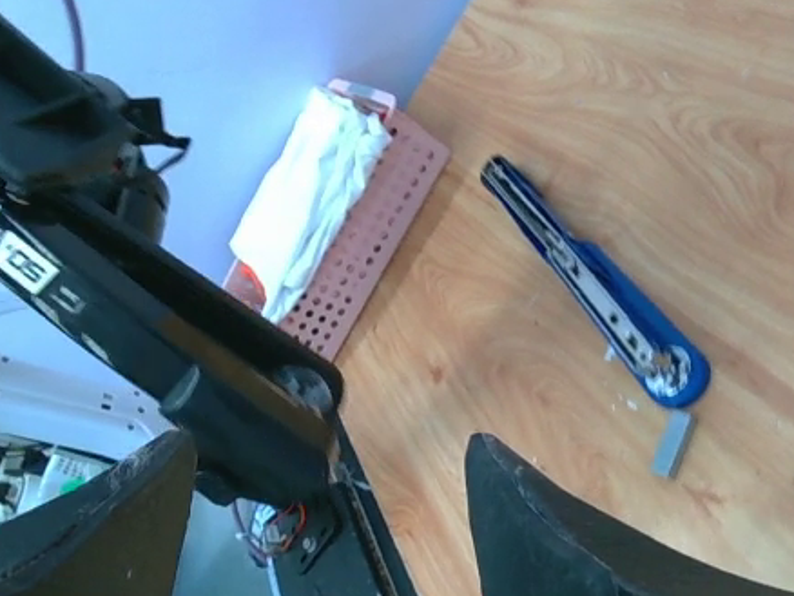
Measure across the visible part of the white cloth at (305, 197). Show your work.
Physical size ≈ 20.1 cm
Opposite edges: (260, 281), (355, 108)
Apparent size = √((355 − 260)² + (281 − 108)²) = 197 px
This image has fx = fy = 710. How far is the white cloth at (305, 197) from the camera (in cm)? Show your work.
Distance = focal length × physical size ÷ apparent size = 710 × 20.1 ÷ 197 = 72.4 cm
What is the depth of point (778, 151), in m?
0.400
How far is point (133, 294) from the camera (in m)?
0.273
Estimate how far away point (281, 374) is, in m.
0.293
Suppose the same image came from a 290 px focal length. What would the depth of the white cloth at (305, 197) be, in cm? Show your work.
Distance = focal length × physical size ÷ apparent size = 290 × 20.1 ÷ 197 = 29.6 cm
